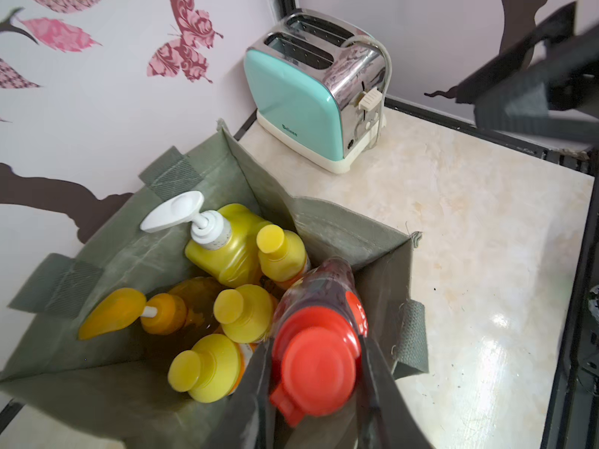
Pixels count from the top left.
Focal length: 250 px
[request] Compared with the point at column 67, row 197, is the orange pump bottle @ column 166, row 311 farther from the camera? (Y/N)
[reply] N.
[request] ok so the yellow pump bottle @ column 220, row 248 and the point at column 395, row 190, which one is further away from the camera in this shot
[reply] the point at column 395, row 190
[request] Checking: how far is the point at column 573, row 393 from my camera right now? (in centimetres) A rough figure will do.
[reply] 34 cm, roughly.
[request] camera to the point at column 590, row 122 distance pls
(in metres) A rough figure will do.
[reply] Looks like 0.12 m.
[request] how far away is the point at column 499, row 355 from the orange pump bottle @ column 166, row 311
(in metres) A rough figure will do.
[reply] My estimate is 0.46 m.
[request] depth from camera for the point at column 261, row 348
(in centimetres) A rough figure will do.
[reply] Depth: 9 cm.
